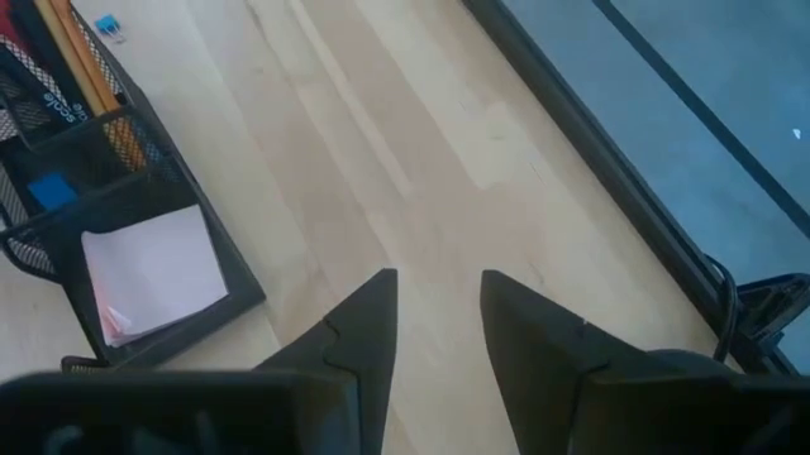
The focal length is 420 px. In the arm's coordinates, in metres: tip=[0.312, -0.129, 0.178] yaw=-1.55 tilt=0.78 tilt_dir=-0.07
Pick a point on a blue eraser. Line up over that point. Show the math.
Blue eraser: at (52, 190)
Going straight down, the gripper lands at: (396, 363)
Error right in the image ≈ -0.231 m
Error up in the image ≈ 0.103 m
Image right, in the arm's axes = (cos(yaw), sin(yaw)) = (cos(-1.55), sin(-1.55)) = (0.021, -1.000)
Image up, in the arm's axes = (-sin(yaw), cos(yaw)) = (1.000, 0.021)
Move = error right × image right + error up × image up = -0.231 × (0.021, -1.000) + 0.103 × (1.000, 0.021) = (0.098, 0.233) m
New position = tip + move = (0.312, -0.129) + (0.098, 0.233) = (0.410, 0.104) m
Distance to move = √(0.098² + 0.233²) = 0.253 m
Lined up before the move (within 0.02 m)? 0.253 ≥ 0.02, so no
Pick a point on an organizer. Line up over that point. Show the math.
Organizer: at (114, 156)
Going straight down, the gripper lands at: (396, 363)
Error right in the image ≈ -0.179 m
Error up in the image ≈ 0.113 m
Image right, in the arm's axes = (cos(yaw), sin(yaw)) = (cos(-1.55), sin(-1.55)) = (0.021, -1.000)
Image up, in the arm's axes = (-sin(yaw), cos(yaw)) = (1.000, 0.021)
Move = error right × image right + error up × image up = -0.179 × (0.021, -1.000) + 0.113 × (1.000, 0.021) = (0.109, 0.181) m
New position = tip + move = (0.312, -0.129) + (0.109, 0.181) = (0.421, 0.052) m
Distance to move = √(0.109² + 0.181²) = 0.211 m
Lined up before the move (within 0.02 m)? 0.211 ≥ 0.02, so no
